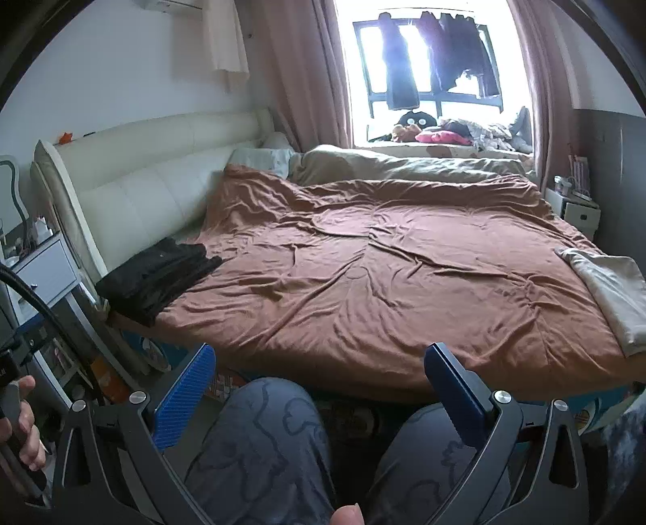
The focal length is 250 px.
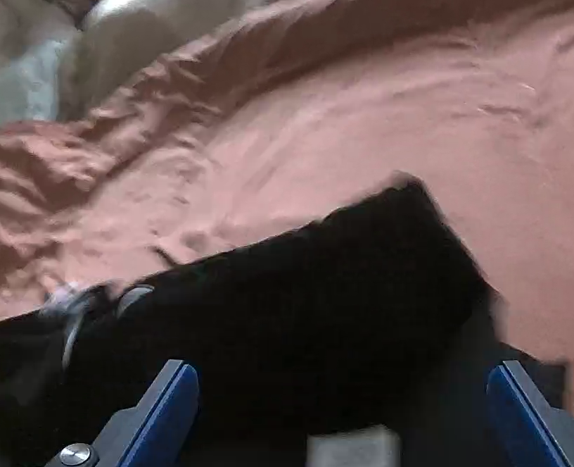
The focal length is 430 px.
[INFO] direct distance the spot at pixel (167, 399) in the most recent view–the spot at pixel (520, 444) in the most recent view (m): 0.08
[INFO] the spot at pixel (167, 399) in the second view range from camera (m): 0.10
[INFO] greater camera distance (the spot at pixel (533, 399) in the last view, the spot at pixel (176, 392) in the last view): spot at pixel (176, 392) in the last view
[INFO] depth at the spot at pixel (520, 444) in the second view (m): 0.08
